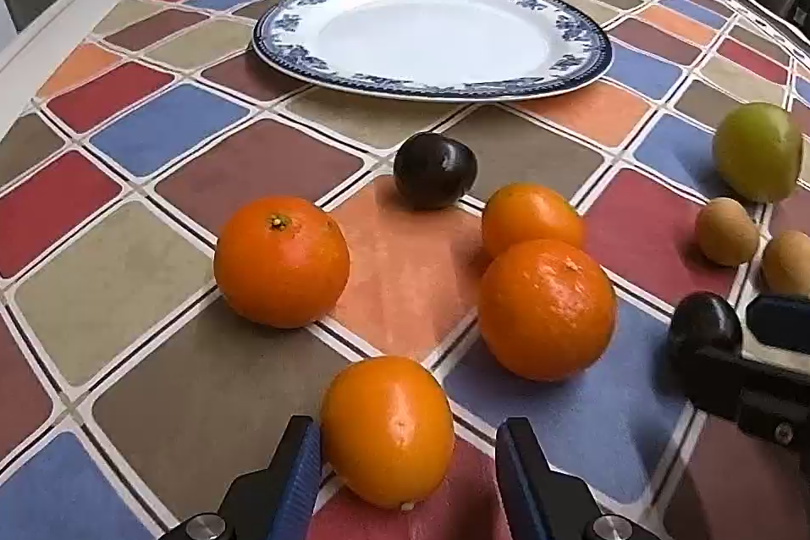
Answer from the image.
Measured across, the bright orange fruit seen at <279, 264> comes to four centimetres.
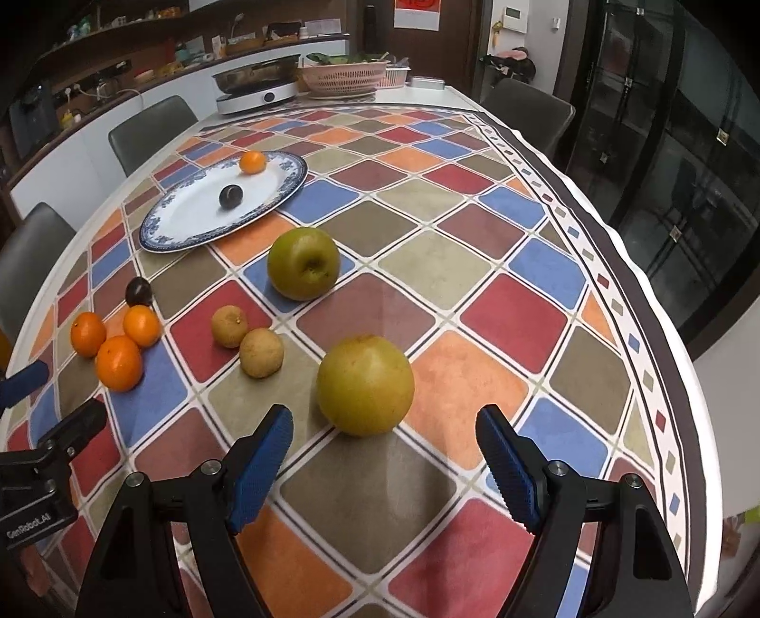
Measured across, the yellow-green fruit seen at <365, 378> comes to four centimetres.
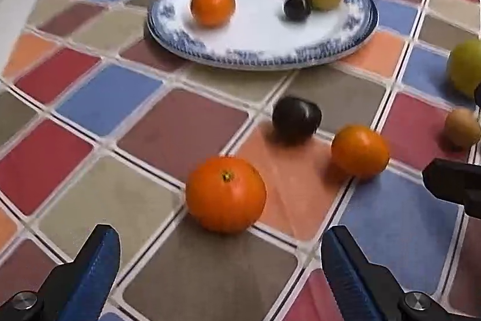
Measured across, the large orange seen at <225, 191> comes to four centimetres.
